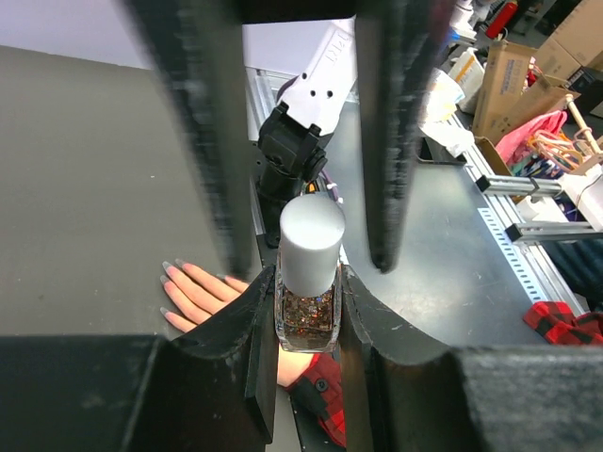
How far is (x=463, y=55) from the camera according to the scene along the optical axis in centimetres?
306.3

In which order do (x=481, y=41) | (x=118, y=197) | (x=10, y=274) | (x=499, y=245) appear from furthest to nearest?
(x=481, y=41)
(x=499, y=245)
(x=118, y=197)
(x=10, y=274)

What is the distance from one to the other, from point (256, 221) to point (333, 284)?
1.335ft

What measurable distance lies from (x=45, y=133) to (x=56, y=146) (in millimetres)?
26

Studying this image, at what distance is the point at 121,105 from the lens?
0.55 metres

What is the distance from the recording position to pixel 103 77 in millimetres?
576

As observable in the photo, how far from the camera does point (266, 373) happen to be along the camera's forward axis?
0.10 meters

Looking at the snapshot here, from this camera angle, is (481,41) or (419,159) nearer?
(419,159)

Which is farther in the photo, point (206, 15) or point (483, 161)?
point (483, 161)

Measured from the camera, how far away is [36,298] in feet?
1.20

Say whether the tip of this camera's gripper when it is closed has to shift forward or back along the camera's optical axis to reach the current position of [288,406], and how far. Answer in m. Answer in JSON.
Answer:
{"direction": "forward", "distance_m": 0.245}

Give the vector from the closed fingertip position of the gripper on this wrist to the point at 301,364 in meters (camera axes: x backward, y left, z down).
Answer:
(-0.230, 0.005, 0.124)

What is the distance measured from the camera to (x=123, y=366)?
0.108 ft

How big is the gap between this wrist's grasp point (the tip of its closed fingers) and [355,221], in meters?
0.45

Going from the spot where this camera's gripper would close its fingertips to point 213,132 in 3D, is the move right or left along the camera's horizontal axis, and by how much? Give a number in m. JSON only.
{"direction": "left", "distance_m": 0.020}

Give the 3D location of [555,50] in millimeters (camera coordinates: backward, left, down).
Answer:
(-3709, -2540, -1798)

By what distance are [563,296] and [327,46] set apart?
2.065 feet

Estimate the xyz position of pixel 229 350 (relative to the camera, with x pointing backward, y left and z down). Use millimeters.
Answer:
(-69, 14, 23)

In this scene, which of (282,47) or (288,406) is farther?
(282,47)

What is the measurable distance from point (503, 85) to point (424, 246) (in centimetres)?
255.0

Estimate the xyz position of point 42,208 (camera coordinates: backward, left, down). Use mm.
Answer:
(-420, 304, -21)

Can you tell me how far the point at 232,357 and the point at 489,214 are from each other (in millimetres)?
783

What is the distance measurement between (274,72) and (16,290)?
1.924 feet

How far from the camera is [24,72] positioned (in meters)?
0.53

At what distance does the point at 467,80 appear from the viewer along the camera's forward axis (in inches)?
117.04

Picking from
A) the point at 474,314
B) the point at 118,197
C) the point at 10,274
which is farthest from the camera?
the point at 474,314

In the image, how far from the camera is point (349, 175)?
65.3 centimetres
